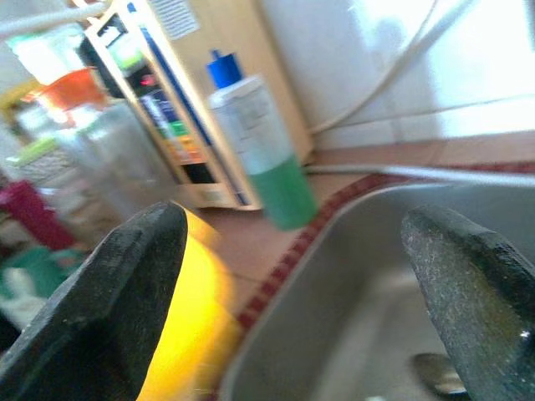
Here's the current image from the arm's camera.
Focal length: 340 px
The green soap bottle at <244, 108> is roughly 5.7 cm across.
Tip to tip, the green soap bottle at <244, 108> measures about 20.2 cm.
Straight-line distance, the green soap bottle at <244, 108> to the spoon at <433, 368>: 32.6 cm.
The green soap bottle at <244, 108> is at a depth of 31.9 cm.
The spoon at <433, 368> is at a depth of 34.4 cm.
